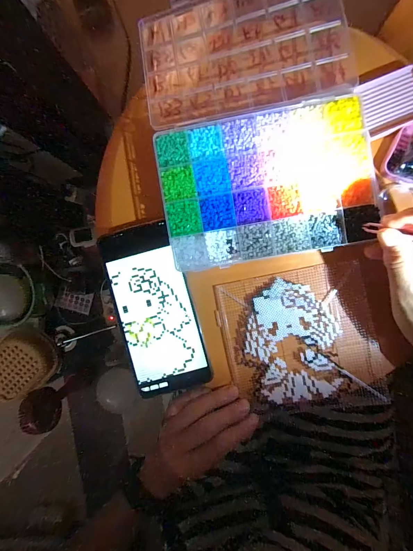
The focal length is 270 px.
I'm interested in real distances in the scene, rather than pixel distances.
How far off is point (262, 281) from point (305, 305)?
0.157 ft

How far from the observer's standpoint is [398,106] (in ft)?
0.809

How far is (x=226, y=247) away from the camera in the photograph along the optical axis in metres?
0.252

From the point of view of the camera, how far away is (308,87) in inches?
9.54

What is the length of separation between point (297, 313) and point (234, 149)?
167 millimetres

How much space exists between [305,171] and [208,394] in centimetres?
23.2

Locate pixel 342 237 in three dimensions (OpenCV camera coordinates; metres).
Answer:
(0.123, -0.035, 0.239)

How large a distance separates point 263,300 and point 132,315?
13.1 cm

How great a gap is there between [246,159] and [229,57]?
4.09 inches

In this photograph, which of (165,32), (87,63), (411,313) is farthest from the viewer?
(87,63)

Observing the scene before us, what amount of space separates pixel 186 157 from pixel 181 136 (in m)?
0.019

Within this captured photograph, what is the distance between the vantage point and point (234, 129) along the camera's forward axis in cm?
24.1

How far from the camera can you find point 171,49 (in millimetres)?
262

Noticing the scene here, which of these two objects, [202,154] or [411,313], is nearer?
[411,313]

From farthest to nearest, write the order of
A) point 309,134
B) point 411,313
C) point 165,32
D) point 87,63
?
1. point 87,63
2. point 165,32
3. point 309,134
4. point 411,313

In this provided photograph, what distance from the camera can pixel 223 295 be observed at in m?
0.270

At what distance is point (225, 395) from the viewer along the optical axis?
265 mm

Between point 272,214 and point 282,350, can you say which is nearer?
point 272,214

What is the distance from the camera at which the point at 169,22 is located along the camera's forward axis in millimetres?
267

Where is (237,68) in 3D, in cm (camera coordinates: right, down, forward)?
(3.0, -19.7, 25.3)

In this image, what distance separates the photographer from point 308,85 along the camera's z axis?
24.2 centimetres

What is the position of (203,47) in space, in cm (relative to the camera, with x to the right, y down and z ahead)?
(-0.3, -22.2, 25.8)

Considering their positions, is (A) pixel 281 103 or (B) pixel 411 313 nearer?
(B) pixel 411 313
